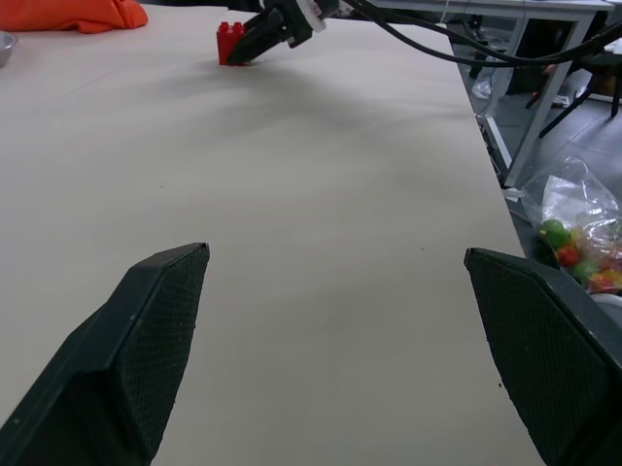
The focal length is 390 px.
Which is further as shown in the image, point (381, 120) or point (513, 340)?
point (381, 120)

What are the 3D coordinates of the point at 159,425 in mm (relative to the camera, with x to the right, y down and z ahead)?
(-28, 35, 70)

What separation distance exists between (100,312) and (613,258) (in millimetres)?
1210

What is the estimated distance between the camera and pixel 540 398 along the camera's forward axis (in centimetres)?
6.9

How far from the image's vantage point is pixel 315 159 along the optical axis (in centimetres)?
29.4

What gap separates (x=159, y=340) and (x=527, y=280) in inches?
2.84

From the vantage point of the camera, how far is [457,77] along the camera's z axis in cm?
45.6

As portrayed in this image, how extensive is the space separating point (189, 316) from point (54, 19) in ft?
2.243

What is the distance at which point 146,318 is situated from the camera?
2.55 inches

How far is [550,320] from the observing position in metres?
0.068

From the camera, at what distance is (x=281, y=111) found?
14.14 inches

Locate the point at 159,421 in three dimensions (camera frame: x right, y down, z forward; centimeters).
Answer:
(-2.8, 3.5, 7.0)

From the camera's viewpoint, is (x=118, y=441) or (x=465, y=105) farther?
(x=465, y=105)

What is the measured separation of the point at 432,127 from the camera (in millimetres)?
348

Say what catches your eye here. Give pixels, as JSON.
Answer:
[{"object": "plastic bag", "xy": [583, 238]}]

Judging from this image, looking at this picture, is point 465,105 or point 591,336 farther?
point 465,105

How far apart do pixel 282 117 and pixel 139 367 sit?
1.027 ft

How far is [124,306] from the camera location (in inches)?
2.58
